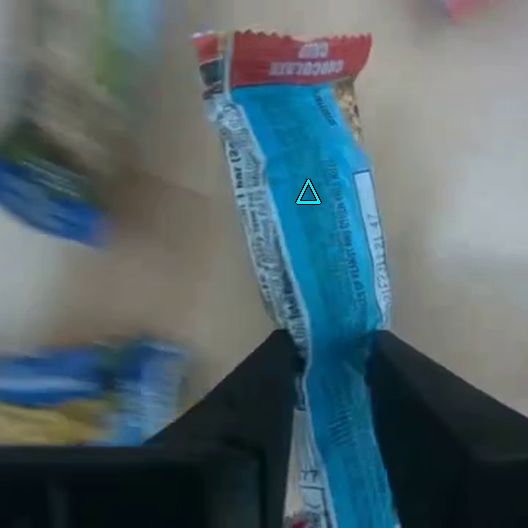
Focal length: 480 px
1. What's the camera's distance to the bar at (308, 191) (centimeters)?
9.4
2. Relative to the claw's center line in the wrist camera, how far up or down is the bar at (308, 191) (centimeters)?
3.7 up
